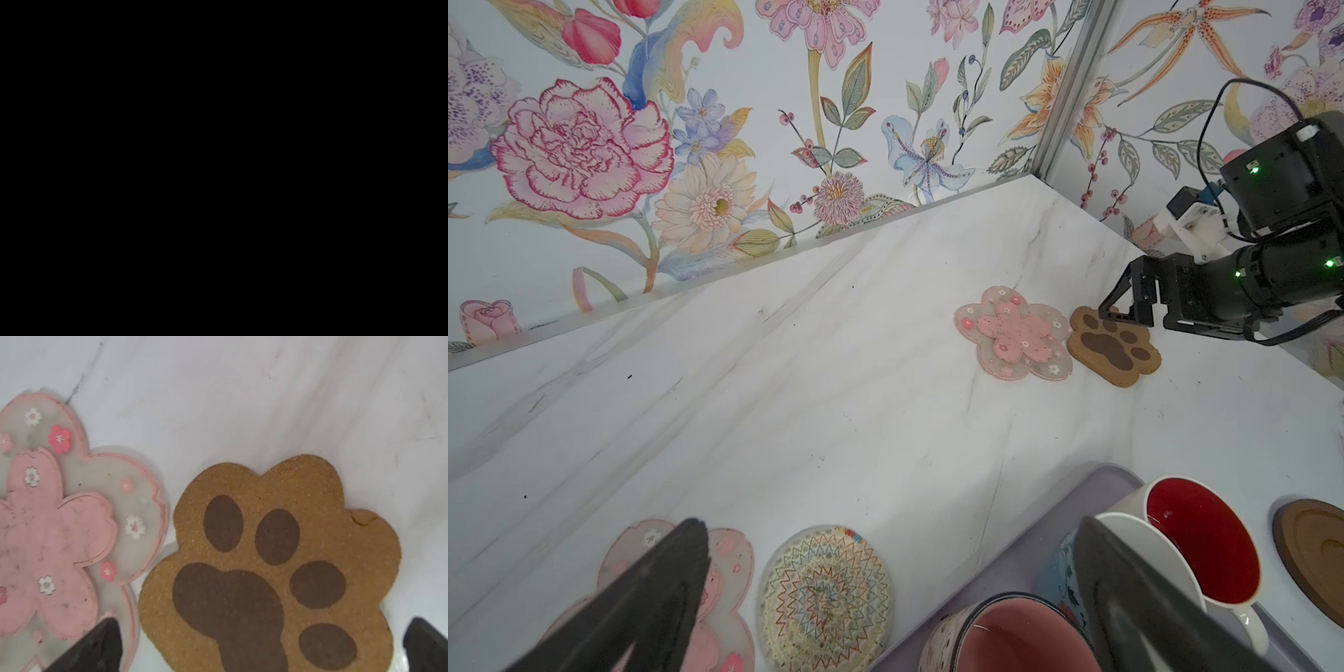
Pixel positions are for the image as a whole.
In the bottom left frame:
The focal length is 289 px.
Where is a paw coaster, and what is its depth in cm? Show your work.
Position in the image: (269, 579)
Edges: (173, 670), (373, 512)
Apparent size = sqrt((373 - 173)^2 + (670 - 512)^2) = 255 px
Actual size: about 12.3 cm
Depth = focal length * actual size / apparent size = 289 * 12.3 / 255 = 13.9 cm
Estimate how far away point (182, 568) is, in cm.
14.5
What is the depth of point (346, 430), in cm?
13.5
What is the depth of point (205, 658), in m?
0.143
